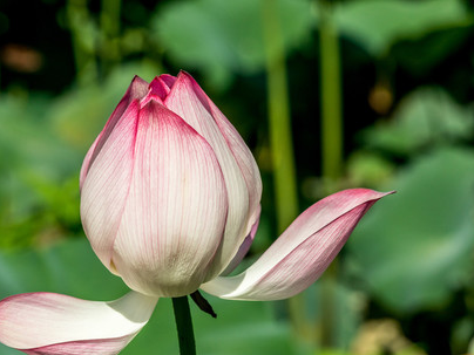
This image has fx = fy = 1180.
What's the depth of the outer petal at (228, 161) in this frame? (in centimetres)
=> It's 51.9cm away.
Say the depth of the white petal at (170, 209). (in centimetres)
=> 50.5cm or so.
